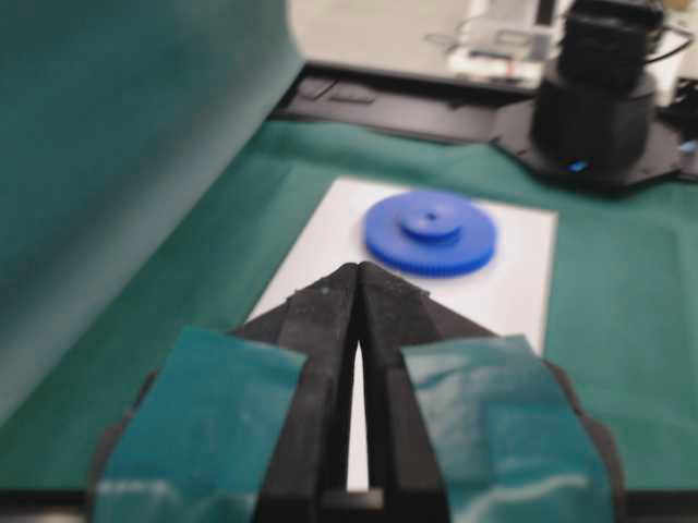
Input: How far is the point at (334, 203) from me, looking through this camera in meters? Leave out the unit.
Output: 0.647
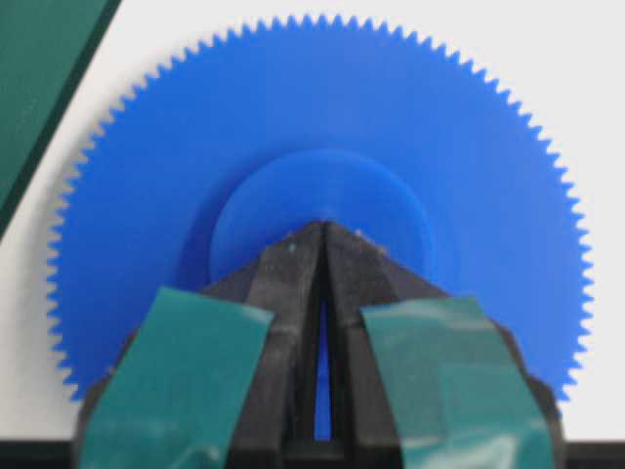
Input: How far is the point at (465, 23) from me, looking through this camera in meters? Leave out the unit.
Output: 0.134
